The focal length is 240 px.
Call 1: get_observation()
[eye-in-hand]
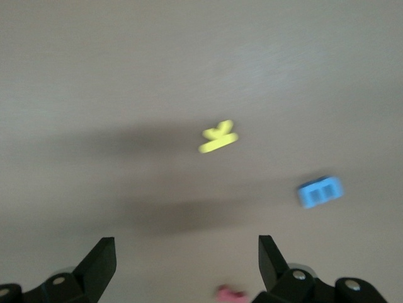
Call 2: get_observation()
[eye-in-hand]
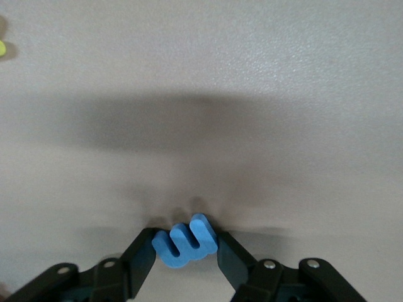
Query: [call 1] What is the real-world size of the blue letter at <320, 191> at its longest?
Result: approximately 45 mm
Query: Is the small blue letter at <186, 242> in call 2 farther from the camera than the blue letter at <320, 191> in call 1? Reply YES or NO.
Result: NO
